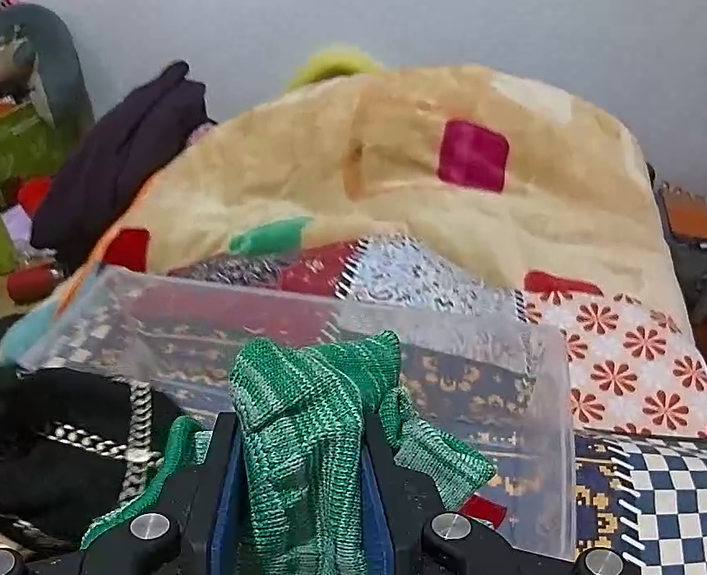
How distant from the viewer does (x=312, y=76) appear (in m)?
1.392

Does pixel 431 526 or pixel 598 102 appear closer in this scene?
pixel 431 526

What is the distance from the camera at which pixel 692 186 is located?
1.336m

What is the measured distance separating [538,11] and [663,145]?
0.545 m

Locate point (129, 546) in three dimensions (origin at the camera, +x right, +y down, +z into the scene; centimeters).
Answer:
(-3.4, 4.1, 6.6)

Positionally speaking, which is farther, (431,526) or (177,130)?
(177,130)

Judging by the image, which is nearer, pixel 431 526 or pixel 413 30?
pixel 431 526

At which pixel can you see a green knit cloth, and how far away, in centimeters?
(308, 421), 10.5 centimeters

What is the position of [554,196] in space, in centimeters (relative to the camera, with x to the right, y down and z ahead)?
(24.9, -11.2, 58.5)

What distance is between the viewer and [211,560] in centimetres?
7.0

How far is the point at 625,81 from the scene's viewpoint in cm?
121.6

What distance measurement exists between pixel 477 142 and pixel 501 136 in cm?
3.6

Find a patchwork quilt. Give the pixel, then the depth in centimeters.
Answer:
[703,520], 20.8 centimeters

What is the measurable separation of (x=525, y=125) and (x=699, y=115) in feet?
3.477

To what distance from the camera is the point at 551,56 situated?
1239 mm

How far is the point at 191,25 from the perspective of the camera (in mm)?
1372

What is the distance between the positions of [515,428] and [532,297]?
0.222 m

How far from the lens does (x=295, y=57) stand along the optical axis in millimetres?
1392

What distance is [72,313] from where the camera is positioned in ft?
0.808
